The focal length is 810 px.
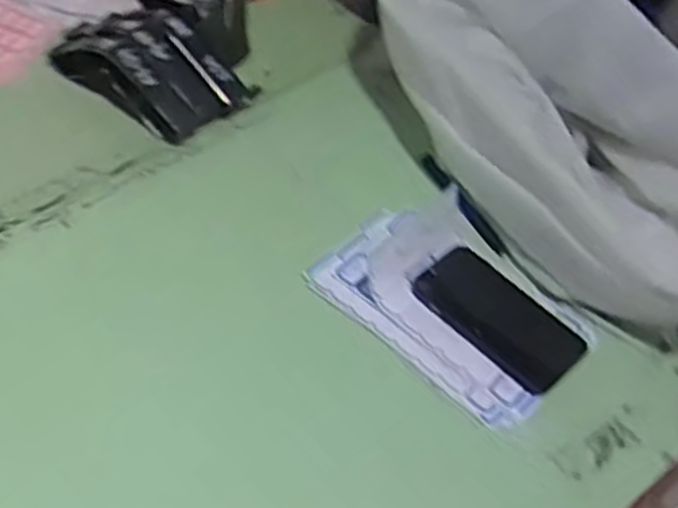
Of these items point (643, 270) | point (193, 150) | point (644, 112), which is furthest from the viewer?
point (193, 150)

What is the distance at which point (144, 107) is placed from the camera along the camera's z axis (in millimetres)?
807

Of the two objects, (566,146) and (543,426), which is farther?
(566,146)

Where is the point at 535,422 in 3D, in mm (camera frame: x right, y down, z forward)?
(157, 136, 668)

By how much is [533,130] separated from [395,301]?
7.31 inches

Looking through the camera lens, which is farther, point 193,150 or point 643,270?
point 193,150

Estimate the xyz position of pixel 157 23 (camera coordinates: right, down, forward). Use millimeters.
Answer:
(-190, -241, 842)

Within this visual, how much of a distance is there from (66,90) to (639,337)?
613mm

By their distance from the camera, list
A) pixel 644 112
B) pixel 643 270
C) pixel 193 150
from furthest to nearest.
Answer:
pixel 193 150 > pixel 644 112 > pixel 643 270

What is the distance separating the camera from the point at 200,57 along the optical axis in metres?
0.829

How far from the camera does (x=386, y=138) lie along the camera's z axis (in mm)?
867

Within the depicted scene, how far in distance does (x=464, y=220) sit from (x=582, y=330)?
15.4cm

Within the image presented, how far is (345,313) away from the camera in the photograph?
28.17 inches

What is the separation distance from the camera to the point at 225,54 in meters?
0.856

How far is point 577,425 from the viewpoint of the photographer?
674 mm

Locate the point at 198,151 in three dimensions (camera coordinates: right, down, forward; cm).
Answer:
(-14.3, -10.5, 82.3)

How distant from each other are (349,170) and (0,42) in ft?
1.369

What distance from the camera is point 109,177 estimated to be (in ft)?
2.614

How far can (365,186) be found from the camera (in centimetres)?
83.3

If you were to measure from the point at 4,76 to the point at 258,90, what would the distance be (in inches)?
10.88

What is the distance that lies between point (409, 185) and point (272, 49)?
0.749ft

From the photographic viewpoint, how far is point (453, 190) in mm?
806
